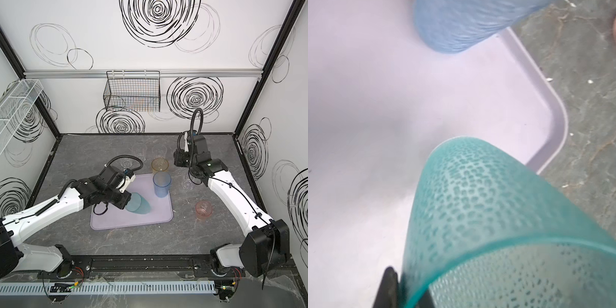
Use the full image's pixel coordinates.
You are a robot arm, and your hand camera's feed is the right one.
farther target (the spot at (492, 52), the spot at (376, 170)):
the spot at (492, 52)
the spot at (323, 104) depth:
0.19 m
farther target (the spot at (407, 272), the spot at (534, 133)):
the spot at (534, 133)
